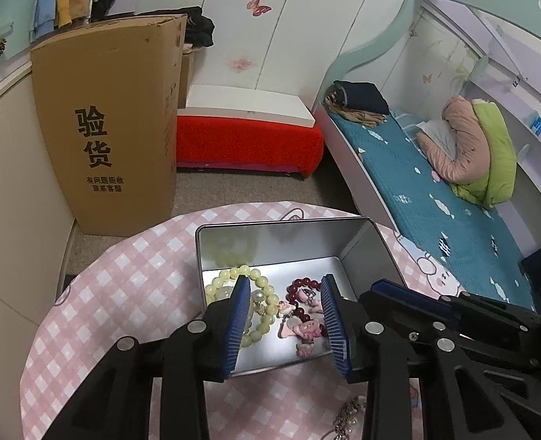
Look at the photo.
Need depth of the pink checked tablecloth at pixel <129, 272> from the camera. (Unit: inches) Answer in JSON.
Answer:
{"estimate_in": 7.3}
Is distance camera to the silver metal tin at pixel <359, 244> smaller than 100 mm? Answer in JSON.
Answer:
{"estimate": false}
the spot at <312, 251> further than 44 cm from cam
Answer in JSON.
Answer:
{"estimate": false}
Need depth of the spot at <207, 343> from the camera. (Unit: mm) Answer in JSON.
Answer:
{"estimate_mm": 75}
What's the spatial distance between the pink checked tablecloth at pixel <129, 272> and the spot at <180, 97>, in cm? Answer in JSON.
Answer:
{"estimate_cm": 98.7}
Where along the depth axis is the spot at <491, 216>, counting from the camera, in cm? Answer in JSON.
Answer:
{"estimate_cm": 108.9}
